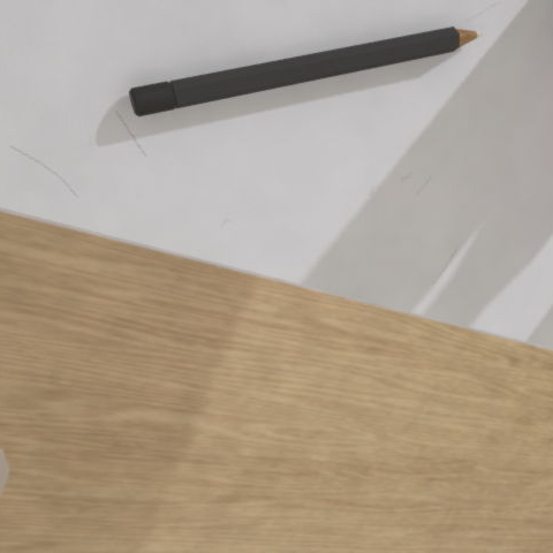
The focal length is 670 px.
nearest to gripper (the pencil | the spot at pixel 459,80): the pencil
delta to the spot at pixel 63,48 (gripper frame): left 90 millimeters, up 16 millimeters, forward 169 millimeters
